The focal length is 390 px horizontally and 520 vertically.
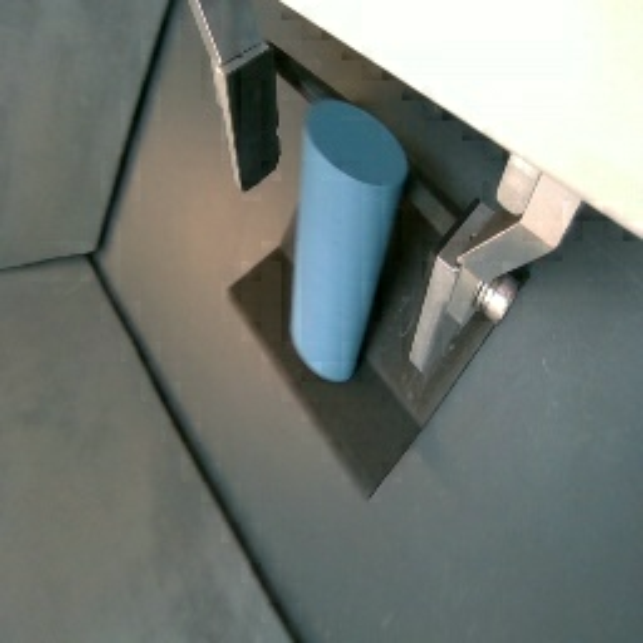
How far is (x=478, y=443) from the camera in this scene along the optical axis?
197 mm

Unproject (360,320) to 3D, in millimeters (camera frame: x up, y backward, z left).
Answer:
(0, -180, -21)

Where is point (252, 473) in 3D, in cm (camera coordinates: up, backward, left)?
(-8.3, -28.4, 4.5)

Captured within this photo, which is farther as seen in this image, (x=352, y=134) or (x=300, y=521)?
(x=300, y=521)

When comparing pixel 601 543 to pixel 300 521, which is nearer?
pixel 601 543

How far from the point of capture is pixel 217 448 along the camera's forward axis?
0.991 ft

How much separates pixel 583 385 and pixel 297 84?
6.27 inches

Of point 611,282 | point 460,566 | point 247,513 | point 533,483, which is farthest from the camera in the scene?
point 247,513

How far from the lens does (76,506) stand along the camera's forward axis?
0.29 m

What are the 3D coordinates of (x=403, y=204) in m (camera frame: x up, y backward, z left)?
(0.045, -0.203, -0.046)

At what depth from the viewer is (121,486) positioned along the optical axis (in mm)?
299

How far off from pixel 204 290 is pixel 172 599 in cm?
16.6

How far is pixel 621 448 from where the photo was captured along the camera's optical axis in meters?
0.17

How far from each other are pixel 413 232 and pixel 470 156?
0.125 ft

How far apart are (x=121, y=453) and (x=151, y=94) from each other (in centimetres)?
21.8

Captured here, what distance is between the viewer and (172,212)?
1.025ft

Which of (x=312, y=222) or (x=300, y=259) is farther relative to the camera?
(x=300, y=259)

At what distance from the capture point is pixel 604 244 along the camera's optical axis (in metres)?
0.17

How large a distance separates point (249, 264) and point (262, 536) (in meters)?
0.15

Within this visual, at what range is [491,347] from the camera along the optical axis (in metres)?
0.19

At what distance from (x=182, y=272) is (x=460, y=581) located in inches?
9.80

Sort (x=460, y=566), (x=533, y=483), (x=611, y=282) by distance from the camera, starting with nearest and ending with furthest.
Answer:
1. (x=611, y=282)
2. (x=533, y=483)
3. (x=460, y=566)

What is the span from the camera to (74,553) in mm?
282
